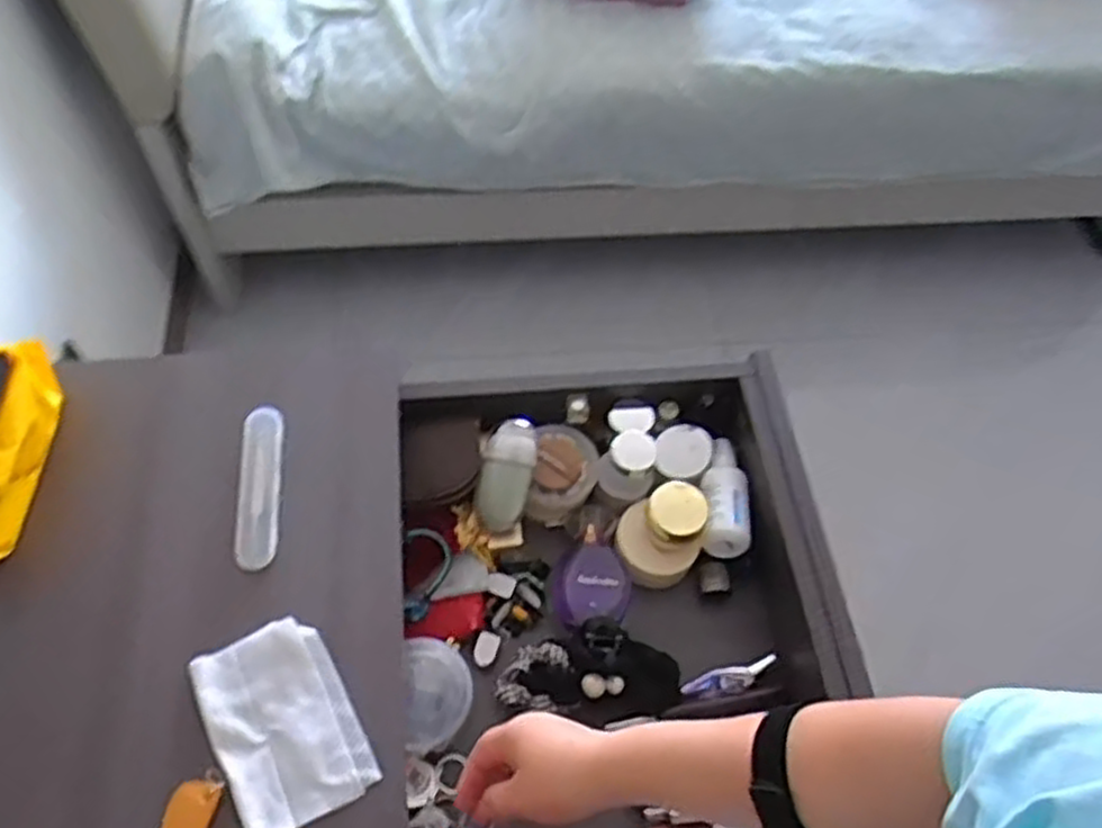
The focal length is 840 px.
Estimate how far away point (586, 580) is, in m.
0.74
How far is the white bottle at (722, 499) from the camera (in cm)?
78.3
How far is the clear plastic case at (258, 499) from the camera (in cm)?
68.3
